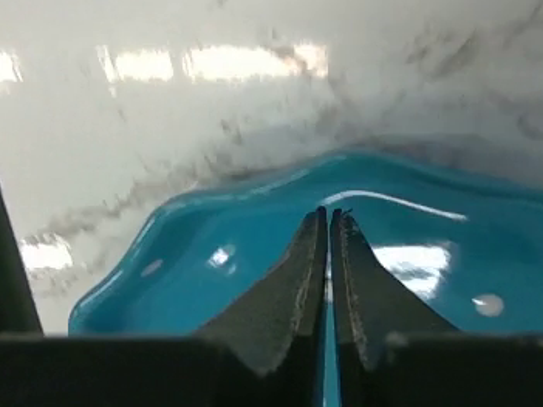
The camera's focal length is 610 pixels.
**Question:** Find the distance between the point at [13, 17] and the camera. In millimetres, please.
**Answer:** 172 millimetres.

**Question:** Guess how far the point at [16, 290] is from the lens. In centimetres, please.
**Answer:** 22.5 centimetres.

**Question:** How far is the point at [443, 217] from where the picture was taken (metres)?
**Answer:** 0.164 metres.

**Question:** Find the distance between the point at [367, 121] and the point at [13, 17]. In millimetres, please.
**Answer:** 103 millimetres.

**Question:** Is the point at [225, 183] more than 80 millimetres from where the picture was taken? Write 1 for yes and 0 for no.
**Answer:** 1

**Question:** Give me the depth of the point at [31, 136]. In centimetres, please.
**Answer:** 19.0 centimetres.

